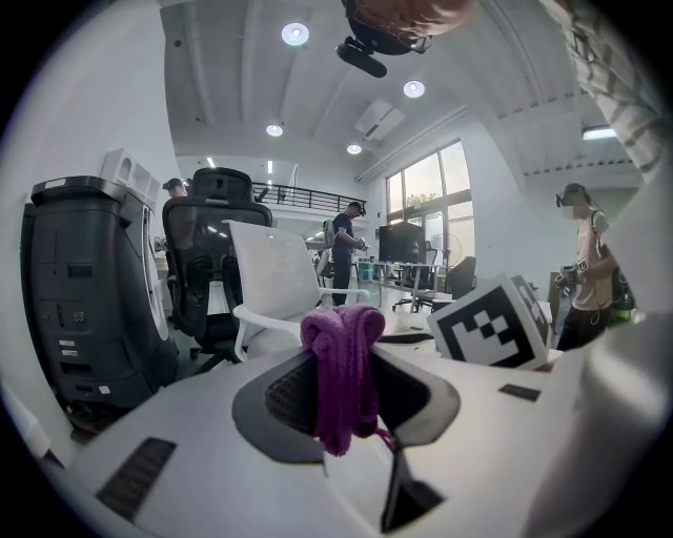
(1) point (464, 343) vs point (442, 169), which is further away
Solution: Point (442, 169).
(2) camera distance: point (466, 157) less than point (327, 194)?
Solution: Yes.
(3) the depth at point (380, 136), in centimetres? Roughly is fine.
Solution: 455 cm.
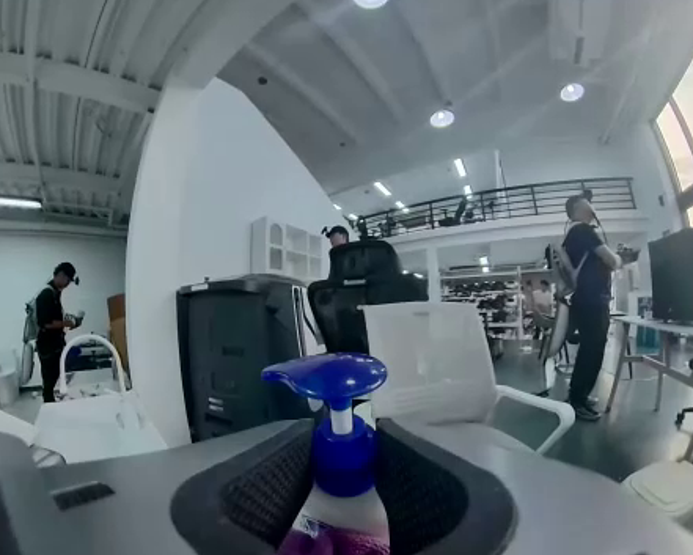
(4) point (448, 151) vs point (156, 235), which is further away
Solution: Point (448, 151).
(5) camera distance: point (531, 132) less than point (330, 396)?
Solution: No.
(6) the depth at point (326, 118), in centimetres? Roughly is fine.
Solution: 576 cm.
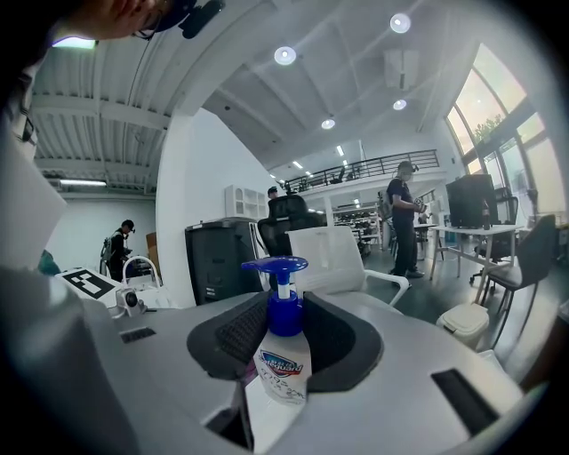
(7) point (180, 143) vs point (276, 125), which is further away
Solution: Point (276, 125).
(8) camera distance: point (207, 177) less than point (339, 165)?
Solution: Yes.
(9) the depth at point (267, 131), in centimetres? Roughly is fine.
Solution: 550 cm.
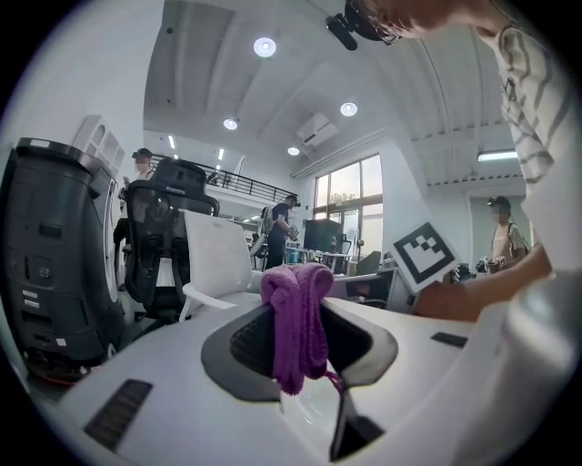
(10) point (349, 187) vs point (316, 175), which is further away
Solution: Point (316, 175).
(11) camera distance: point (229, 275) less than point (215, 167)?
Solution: Yes.
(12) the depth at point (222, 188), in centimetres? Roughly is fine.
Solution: 550 cm.
